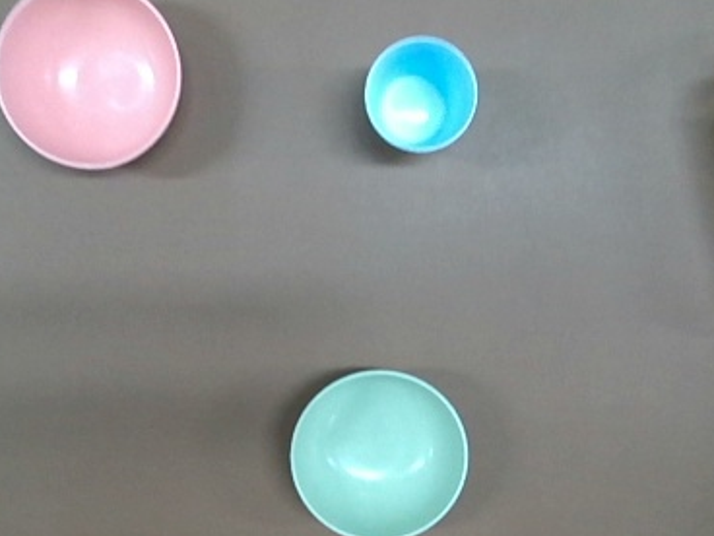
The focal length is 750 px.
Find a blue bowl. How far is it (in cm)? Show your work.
Location: (421, 80)
Opposite edges: (421, 35), (421, 152)
Span in pixels = 152 − 35 = 117 px
Real span ≈ 8.5 cm
Distance from the camera = focal length × real span ÷ span in pixels = 750 × 8.5 ÷ 117 = 54.5 cm
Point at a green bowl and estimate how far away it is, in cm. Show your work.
Location: (379, 447)
Opposite edges: (292, 456), (466, 456)
Span in pixels = 466 − 292 = 174 px
Real span ≈ 13.8 cm
Distance from the camera = focal length × real span ÷ span in pixels = 750 × 13.8 ÷ 174 = 59.5 cm
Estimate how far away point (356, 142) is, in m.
0.589
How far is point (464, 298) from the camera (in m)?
0.604
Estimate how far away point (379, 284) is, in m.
0.602
